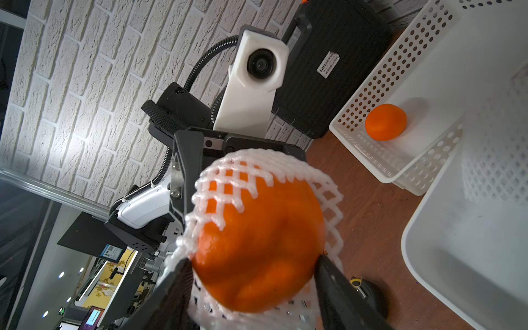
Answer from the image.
> In gripper-forward terms, how far away is the orange @ (385, 121) from the tips?
approximately 31.9 centimeters
> sideways offset the orange @ (385, 121) vs gripper
right by 27.0 centimeters
